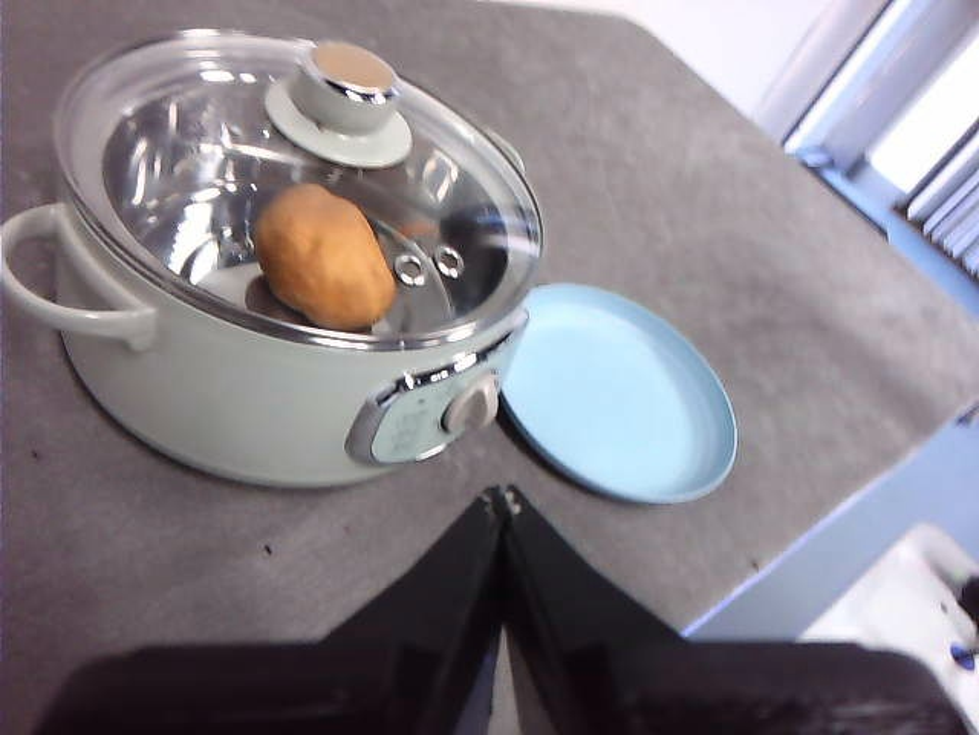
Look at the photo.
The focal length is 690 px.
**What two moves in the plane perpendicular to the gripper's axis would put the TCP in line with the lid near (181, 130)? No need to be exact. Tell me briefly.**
It's 17 centimetres left and 6 centimetres up.

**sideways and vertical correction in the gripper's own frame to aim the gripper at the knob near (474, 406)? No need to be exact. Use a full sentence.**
It's 1 centimetre left and 7 centimetres down in the gripper's frame.

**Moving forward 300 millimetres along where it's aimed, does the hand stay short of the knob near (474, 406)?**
no

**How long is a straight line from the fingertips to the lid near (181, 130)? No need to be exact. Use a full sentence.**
The distance separating the lid near (181, 130) from the fingertips is 32 centimetres.

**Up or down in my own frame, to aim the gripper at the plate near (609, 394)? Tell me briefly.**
It's down in the gripper's frame.

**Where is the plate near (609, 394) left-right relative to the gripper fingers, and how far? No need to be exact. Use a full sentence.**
Measured left/right from the fingertips, the plate near (609, 394) sits 8 centimetres right.

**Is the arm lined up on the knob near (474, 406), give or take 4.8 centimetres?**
no

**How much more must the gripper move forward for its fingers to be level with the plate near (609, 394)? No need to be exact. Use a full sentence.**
The fingertips would come level with the plate near (609, 394) after a forward move of 37 centimetres.

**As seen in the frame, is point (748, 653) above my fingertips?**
No.

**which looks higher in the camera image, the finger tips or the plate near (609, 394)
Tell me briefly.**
The plate near (609, 394) is higher in the camera image.

